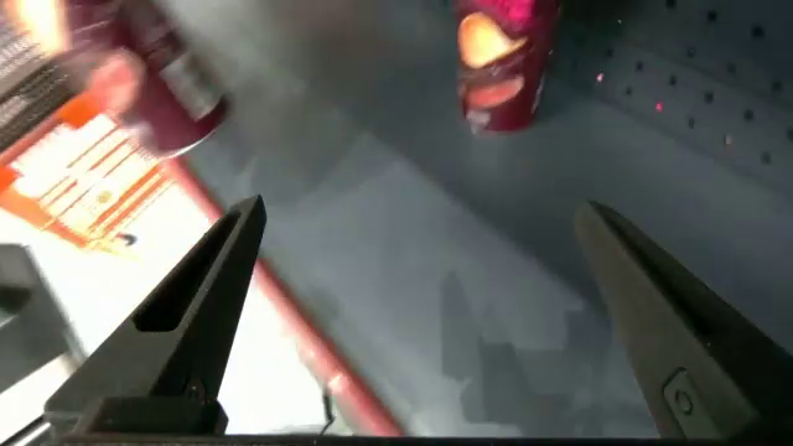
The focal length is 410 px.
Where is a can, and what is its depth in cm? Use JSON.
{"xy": [508, 26], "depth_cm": 25.9}
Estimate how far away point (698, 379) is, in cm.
7.5
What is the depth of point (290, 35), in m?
0.44
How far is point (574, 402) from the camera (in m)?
0.25
